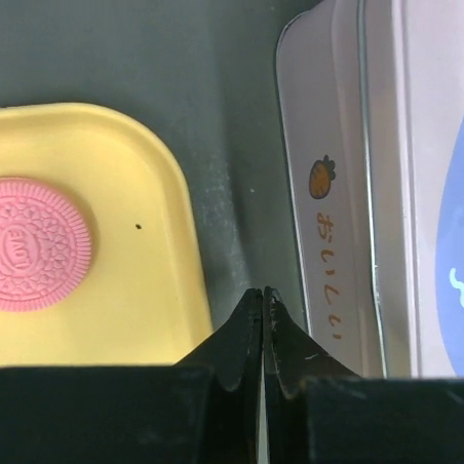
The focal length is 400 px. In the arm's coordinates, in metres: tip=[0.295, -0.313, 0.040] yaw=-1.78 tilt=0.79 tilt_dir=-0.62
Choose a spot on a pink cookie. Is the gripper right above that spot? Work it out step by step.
Pink cookie: pixel (13, 238)
Spot straight below the gripper: (244, 285)
Offset right in the picture ≈ -0.080 m
Offset up in the picture ≈ 0.026 m
Picture right, in the arm's axes = (cos(yaw), sin(yaw)) = (cos(-1.78), sin(-1.78)) = (-0.208, -0.978)
Picture up, in the arm's axes = (-sin(yaw), cos(yaw)) = (0.978, -0.208)
Move = offset right · picture right + offset up · picture up = -0.080 · (-0.208, -0.978) + 0.026 · (0.978, -0.208) = (0.042, 0.073) m
Goal = tip + move = (0.295, -0.313) + (0.042, 0.073) = (0.337, -0.240) m
Length of the move = √(0.042² + 0.073²) = 0.084 m
Lined up (within 0.02 m)? 0.084 ≥ 0.02, so no
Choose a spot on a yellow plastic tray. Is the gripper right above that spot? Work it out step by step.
Yellow plastic tray: pixel (139, 310)
Spot straight below the gripper: (244, 285)
Offset right in the picture ≈ -0.043 m
Offset up in the picture ≈ -0.004 m
Picture right, in the arm's axes = (cos(yaw), sin(yaw)) = (cos(-1.78), sin(-1.78)) = (-0.208, -0.978)
Picture up, in the arm's axes = (-sin(yaw), cos(yaw)) = (0.978, -0.208)
Move = offset right · picture right + offset up · picture up = -0.043 · (-0.208, -0.978) + (-0.004) · (0.978, -0.208) = (0.005, 0.043) m
Goal = tip + move = (0.295, -0.313) + (0.005, 0.043) = (0.300, -0.270) m
Length of the move = √(0.005² + 0.043²) = 0.043 m
Lined up (within 0.02 m)? 0.043 ≥ 0.02, so no
